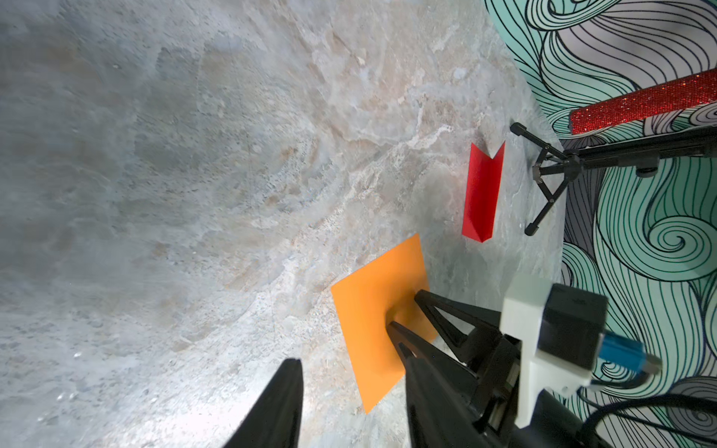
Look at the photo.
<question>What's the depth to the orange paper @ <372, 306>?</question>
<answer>22.8 cm</answer>
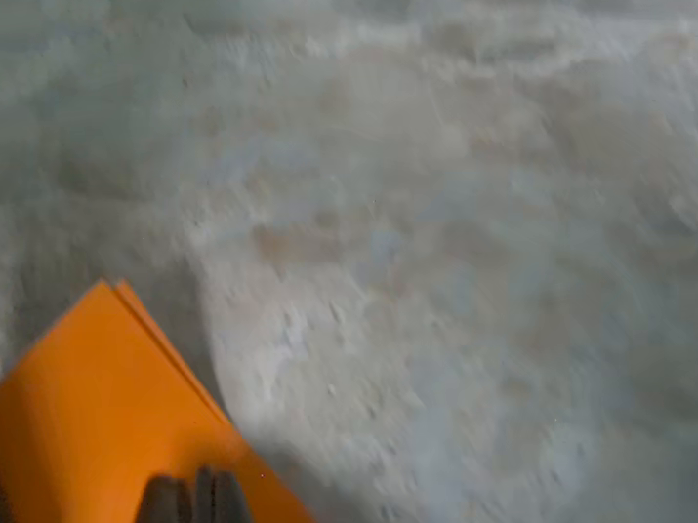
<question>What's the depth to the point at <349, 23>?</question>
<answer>14.3 cm</answer>
